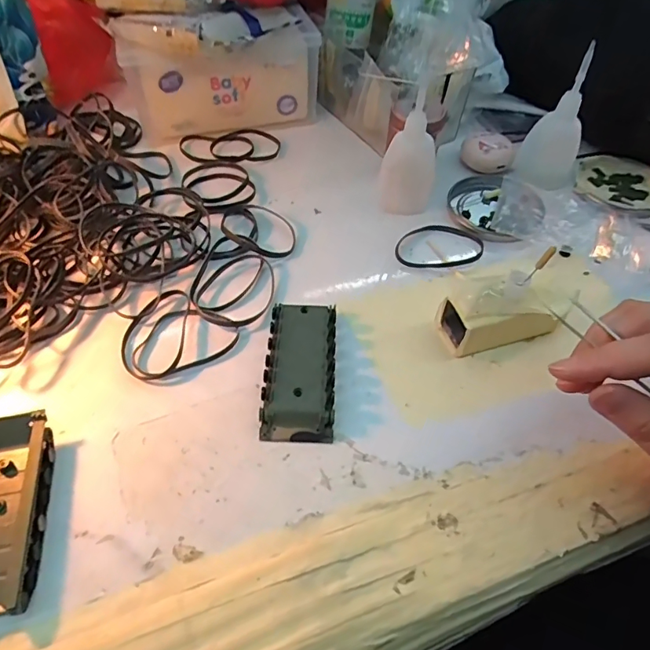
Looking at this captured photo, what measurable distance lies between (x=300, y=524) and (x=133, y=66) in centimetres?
39.7

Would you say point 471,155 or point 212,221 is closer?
point 212,221

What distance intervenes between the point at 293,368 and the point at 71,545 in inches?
5.81

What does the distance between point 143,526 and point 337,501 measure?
102mm

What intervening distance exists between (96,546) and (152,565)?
1.25 inches

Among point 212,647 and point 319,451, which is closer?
point 212,647

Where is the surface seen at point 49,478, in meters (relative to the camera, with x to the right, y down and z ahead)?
(-0.149, 0.083, 0.259)

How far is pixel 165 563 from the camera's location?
9.35 inches

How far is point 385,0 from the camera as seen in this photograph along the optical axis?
461mm

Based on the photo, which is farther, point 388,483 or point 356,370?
point 356,370

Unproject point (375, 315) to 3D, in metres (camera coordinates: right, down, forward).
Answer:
(0.036, -0.006, 0.338)

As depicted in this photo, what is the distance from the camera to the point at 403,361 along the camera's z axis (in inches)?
12.37

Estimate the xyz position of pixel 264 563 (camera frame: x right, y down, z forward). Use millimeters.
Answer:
(-29, 116, 233)

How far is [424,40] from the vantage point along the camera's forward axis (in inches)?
17.36

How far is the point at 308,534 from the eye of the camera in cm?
24.4

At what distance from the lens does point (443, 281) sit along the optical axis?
0.37 meters

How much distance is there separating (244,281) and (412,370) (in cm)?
13.9

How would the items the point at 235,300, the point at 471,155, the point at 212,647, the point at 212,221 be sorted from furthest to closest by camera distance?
the point at 471,155 > the point at 212,221 > the point at 235,300 > the point at 212,647

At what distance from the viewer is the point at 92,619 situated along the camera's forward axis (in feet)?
0.72

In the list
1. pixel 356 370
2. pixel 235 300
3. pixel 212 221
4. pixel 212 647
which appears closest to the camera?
pixel 212 647

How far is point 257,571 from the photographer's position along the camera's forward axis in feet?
0.76

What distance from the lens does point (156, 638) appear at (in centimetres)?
21.1

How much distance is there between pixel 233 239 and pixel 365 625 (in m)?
0.26
